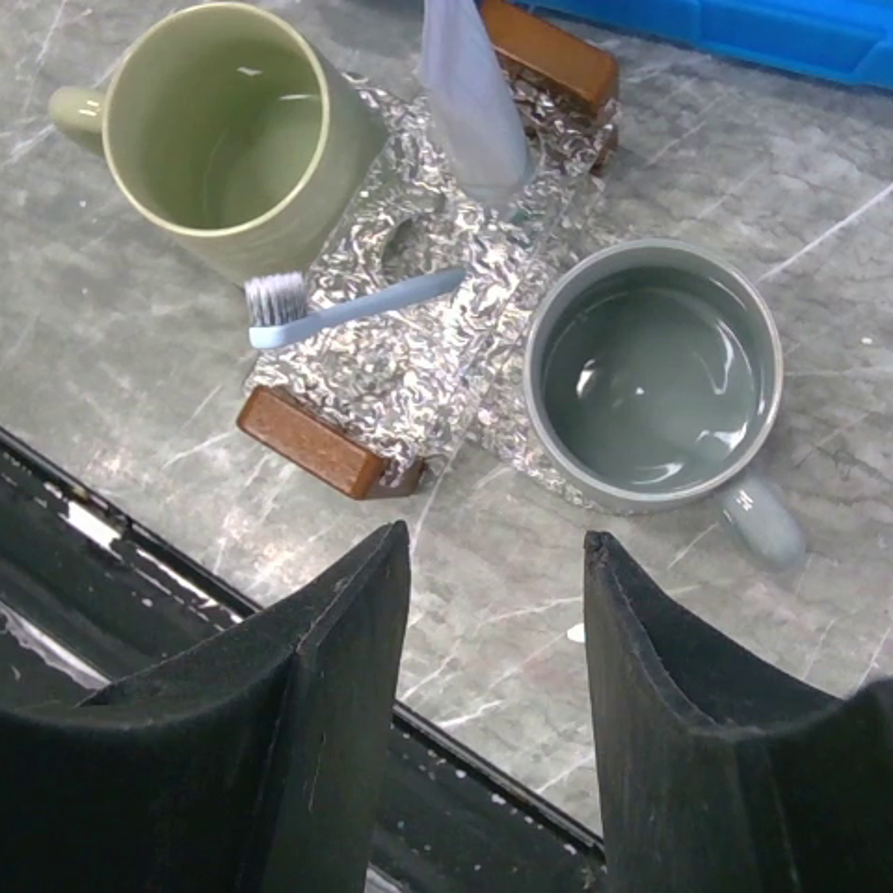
[request] Is the gripper going to be short of the brown handle block at 279,423 even after moving 11 inches in the direction it points? Yes or no?
[reply] no
[request] How far must you still advance to be level with the grey mug at 653,352?
[reply] approx. 6.8 inches
[request] to reach the brown handle block at 279,423 do the jaws go right? Yes or no?
[reply] no
[request] Measured only along the gripper's pointing direction, how far away from the fingertips is the green mug at 237,134?
[reply] approx. 10.5 inches
[request] L/R offset to the grey mug at 653,352 from the tips?
[reply] right 2.4 inches
[request] How far is the green mug at 237,134 displaced sideways from the gripper fingers?
[reply] left 5.0 inches
